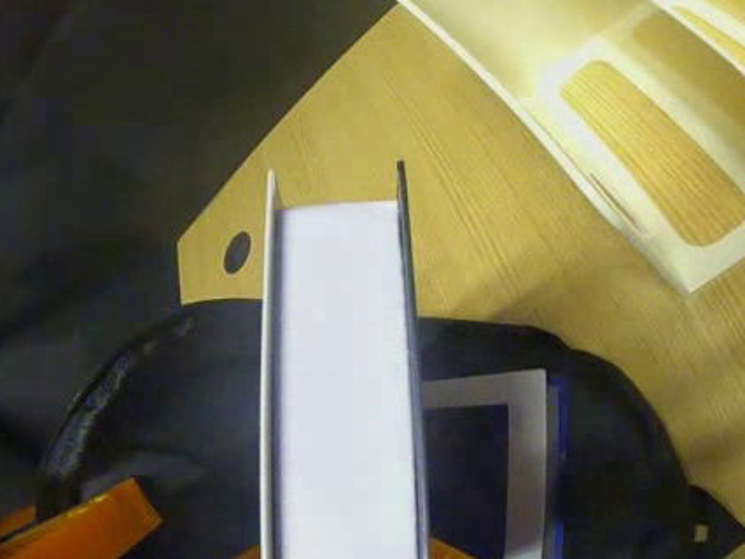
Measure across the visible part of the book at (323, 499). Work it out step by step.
Real size ≈ 3.6 cm
Edge pixels: (261, 502), (425, 495)
Size in pixels = √((425 − 261)² + (502 − 495)²) = 164 px
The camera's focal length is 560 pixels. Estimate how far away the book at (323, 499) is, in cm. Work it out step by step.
Depth = focal length × real size / size in pixels = 560 × 3.6 / 164 = 12.3 cm
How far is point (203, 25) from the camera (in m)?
0.477
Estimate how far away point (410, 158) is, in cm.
47.2
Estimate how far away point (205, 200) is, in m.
0.732
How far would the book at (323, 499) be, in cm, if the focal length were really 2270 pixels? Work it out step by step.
Depth = focal length × real size / size in pixels = 2270 × 3.6 / 164 = 49.8 cm
